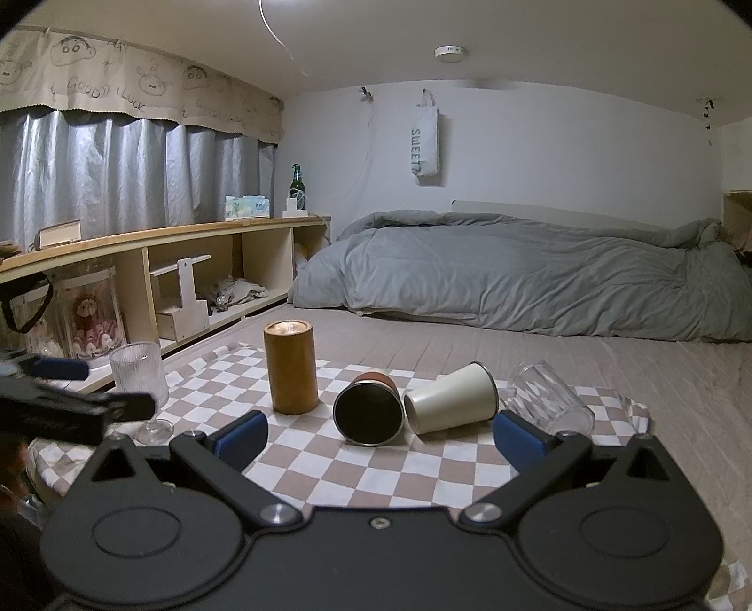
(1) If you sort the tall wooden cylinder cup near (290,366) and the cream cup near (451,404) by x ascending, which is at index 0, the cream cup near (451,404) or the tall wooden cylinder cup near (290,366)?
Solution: The tall wooden cylinder cup
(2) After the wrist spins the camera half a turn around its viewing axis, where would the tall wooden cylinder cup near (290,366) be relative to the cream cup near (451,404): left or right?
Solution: Right
